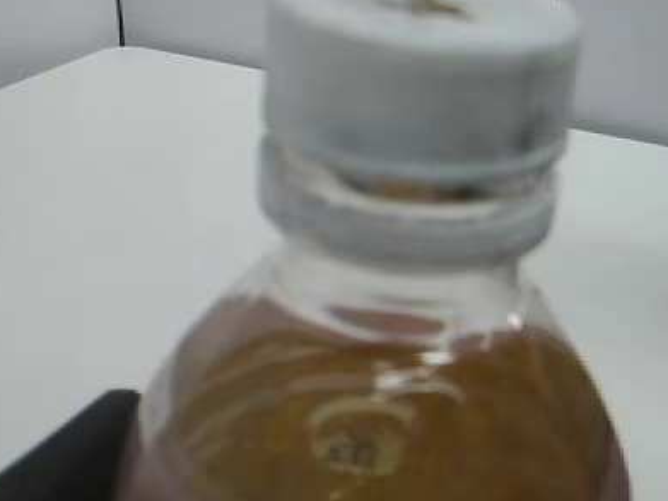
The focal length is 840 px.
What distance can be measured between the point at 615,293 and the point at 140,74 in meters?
0.42

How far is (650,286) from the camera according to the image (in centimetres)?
43.1

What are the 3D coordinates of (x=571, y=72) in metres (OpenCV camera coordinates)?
(0.173, -0.130, 0.596)

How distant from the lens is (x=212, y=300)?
0.41 metres

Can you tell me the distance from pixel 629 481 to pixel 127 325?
0.22 metres

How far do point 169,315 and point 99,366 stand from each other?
0.04 metres

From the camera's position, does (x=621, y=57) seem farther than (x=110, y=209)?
Yes

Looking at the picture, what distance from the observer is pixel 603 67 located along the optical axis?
1.963 ft

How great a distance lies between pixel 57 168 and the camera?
527mm

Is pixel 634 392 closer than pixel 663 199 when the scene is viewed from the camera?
Yes

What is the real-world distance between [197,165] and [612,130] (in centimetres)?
30.9

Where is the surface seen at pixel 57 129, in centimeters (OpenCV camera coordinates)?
(-18.4, -8.2, 58.0)

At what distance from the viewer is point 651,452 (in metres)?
0.33

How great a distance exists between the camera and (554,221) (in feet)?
1.55

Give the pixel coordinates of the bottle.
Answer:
(380, 469)

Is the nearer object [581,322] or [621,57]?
[581,322]

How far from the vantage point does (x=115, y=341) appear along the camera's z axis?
383mm

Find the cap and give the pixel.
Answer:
(422,74)

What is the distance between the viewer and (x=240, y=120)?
60.3 cm
